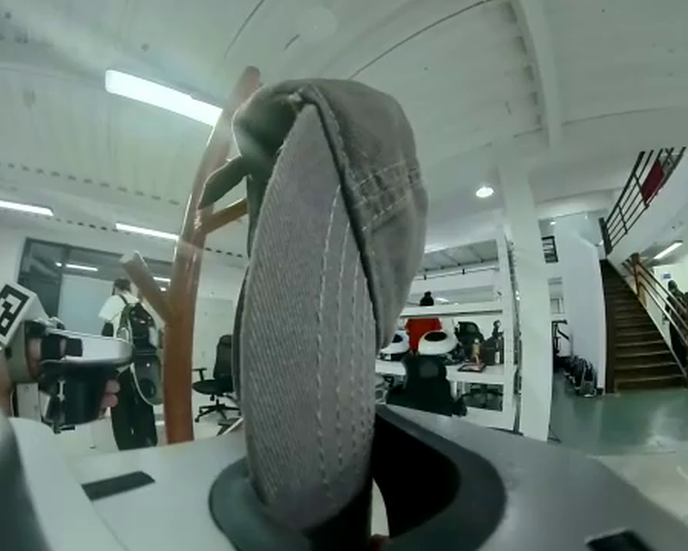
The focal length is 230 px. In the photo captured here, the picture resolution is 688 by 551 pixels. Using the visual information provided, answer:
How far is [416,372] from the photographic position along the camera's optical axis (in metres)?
1.059

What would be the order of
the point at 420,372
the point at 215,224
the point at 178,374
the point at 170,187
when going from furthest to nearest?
1. the point at 170,187
2. the point at 420,372
3. the point at 215,224
4. the point at 178,374

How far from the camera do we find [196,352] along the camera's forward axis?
13.444 ft

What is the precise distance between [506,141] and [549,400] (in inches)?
82.79

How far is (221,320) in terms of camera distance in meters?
4.603

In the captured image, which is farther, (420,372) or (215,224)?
(420,372)

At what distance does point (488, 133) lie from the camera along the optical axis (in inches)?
63.56

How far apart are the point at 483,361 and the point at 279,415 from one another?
70.10 inches

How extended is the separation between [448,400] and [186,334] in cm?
139.6

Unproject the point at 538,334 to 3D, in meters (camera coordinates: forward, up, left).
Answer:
(1.223, -0.382, -1.306)

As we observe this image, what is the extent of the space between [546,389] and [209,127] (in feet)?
10.791

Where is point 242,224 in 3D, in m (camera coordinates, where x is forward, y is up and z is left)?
(3.608, 0.841, 1.641)

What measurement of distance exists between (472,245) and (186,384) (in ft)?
5.391

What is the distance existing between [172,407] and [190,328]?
0.293 feet

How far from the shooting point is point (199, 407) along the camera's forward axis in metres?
2.894

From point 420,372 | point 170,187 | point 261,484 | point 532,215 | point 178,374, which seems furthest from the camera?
point 170,187

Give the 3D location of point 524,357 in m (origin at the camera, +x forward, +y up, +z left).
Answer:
(1.258, -0.550, -1.235)

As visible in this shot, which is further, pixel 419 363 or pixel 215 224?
pixel 419 363

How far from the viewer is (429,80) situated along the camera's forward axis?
1.256m

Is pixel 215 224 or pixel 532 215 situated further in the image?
pixel 532 215

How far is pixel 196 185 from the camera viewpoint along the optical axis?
253mm

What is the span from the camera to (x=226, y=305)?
4753 millimetres

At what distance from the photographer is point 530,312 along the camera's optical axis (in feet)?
4.230
